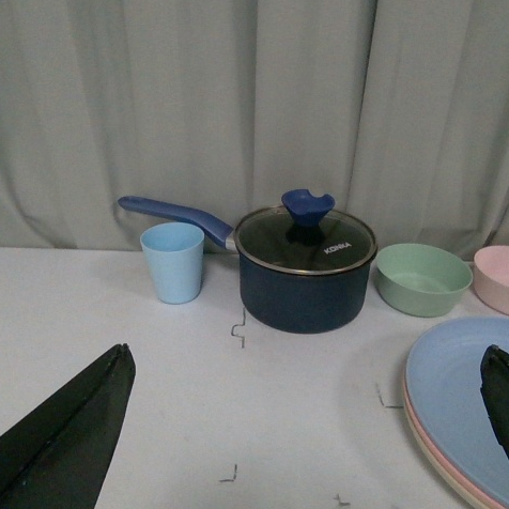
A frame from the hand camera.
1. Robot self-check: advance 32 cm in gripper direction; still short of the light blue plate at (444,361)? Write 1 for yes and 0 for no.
0
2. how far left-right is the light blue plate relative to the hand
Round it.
18 cm to the right
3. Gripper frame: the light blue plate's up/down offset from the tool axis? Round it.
24 cm down
